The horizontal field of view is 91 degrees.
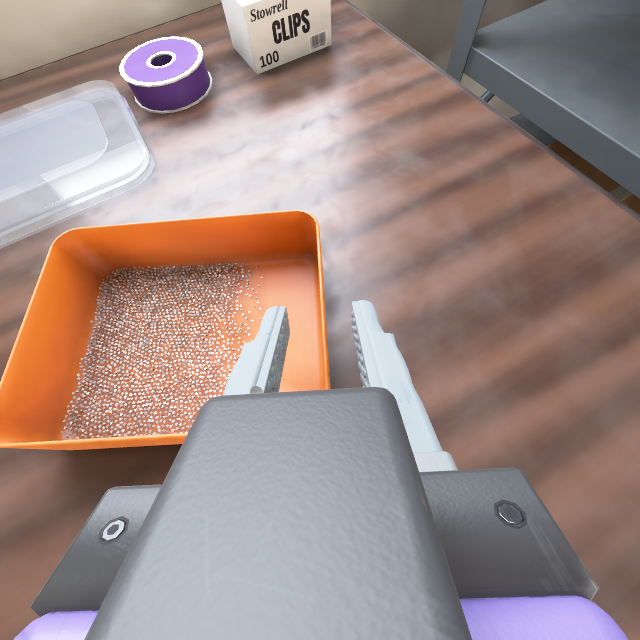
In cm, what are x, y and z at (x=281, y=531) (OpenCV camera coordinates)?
(-0.4, 2.1, 3.1)

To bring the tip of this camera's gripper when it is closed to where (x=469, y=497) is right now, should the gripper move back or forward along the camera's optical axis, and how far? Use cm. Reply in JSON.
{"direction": "back", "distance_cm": 11.4}

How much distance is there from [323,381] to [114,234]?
0.18 m

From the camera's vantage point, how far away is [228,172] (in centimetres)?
29.8

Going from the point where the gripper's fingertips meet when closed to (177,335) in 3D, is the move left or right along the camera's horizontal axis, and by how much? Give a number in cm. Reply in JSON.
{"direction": "left", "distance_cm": 10.4}

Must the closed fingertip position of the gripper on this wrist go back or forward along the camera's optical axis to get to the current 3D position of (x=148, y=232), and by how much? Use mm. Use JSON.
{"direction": "forward", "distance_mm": 51}

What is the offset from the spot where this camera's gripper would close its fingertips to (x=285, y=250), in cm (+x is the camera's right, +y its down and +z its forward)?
(-2.7, -5.3, 7.8)

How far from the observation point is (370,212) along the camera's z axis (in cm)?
26.8

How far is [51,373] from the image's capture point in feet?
0.66

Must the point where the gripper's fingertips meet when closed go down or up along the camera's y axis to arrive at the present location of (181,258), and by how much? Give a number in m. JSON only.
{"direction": "up", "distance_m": 0.048}

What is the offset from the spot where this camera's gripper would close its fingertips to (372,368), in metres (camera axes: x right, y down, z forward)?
(0.018, 0.018, -0.060)

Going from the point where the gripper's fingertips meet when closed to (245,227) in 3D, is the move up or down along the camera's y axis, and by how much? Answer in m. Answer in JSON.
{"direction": "up", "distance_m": 0.064}

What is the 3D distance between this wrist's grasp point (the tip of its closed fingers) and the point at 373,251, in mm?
108

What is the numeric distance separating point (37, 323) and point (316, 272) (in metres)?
0.18

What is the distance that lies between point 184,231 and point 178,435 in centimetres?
13.9

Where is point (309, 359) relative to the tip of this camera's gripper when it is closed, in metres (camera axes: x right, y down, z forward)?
(-0.007, 0.028, 0.046)

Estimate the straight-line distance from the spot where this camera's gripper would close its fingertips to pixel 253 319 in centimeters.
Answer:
7.8

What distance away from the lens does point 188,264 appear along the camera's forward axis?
0.827 ft

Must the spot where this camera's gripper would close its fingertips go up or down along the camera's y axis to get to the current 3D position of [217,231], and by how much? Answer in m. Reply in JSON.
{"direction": "up", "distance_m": 0.062}

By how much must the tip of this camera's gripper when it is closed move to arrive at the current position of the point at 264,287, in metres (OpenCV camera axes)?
(-0.043, -0.024, 0.072)
